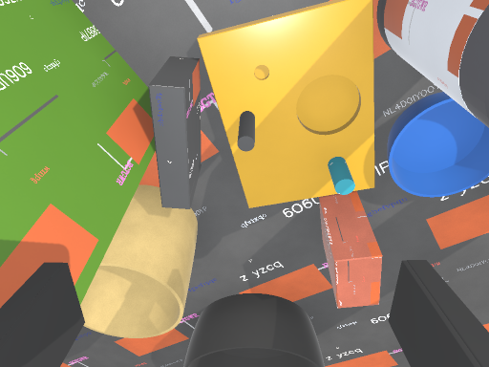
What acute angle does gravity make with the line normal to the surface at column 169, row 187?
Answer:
0 deg
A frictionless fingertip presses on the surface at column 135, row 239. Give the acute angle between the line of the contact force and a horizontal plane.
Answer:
0 deg
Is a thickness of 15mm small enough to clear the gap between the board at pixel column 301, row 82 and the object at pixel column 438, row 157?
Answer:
no
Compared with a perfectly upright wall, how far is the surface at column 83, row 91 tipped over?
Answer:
0 deg
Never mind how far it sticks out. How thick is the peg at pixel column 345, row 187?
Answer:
15mm
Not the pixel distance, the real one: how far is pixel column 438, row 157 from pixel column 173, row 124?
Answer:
218mm
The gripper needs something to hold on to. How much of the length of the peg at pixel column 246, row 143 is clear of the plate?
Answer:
39mm
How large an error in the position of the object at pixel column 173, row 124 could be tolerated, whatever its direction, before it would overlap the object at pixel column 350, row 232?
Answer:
111mm
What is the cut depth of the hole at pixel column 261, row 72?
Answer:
3mm
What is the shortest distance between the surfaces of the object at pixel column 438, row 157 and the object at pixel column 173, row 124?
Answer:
145mm
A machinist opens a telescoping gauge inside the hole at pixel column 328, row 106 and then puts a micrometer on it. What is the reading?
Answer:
47mm
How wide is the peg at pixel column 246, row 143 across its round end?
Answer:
12mm
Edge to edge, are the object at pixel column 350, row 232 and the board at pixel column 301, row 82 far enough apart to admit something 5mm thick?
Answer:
yes
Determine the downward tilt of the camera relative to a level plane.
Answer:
53 deg
